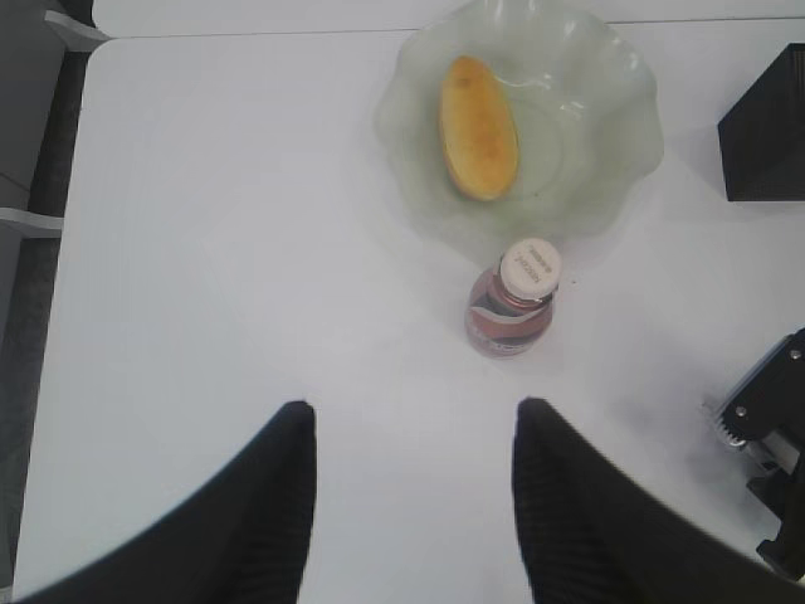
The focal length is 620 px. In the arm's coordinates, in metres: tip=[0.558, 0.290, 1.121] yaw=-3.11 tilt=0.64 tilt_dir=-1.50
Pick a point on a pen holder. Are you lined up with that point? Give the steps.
Pen holder: at (761, 132)
Going straight down, the gripper lands at: (418, 452)
Offset right in the image ≈ 0.250 m
Offset up in the image ≈ 0.230 m
Image right, in the arm's axes = (cos(yaw), sin(yaw)) = (cos(-3.11), sin(-3.11)) = (-1.000, -0.032)
Image up, in the arm's axes = (-sin(yaw), cos(yaw)) = (0.032, -1.000)
Move = offset right × image right + offset up × image up = 0.250 × (-1.000, -0.032) + 0.230 × (0.032, -1.000) = (-0.243, -0.238) m
Goal = tip + move = (0.558, 0.290) + (-0.243, -0.238) = (0.315, 0.052) m
Distance to move = √((-0.243)² + (-0.238)²) = 0.340 m
Lined up (within 0.02 m)? 0.340 ≥ 0.02, so no
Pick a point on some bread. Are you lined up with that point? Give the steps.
Bread: at (476, 125)
Going straight down, the gripper lands at: (418, 452)
Offset right in the image ≈ 0.042 m
Offset up in the image ≈ 0.238 m
Image right, in the arm's axes = (cos(yaw), sin(yaw)) = (cos(-3.11), sin(-3.11)) = (-1.000, -0.032)
Image up, in the arm's axes = (-sin(yaw), cos(yaw)) = (0.032, -1.000)
Move = offset right × image right + offset up × image up = 0.042 × (-1.000, -0.032) + 0.238 × (0.032, -1.000) = (-0.034, -0.239) m
Goal = tip + move = (0.558, 0.290) + (-0.034, -0.239) = (0.524, 0.051) m
Distance to move = √((-0.034)² + (-0.239)²) = 0.241 m
Lined up (within 0.02 m)? 0.241 ≥ 0.02, so no
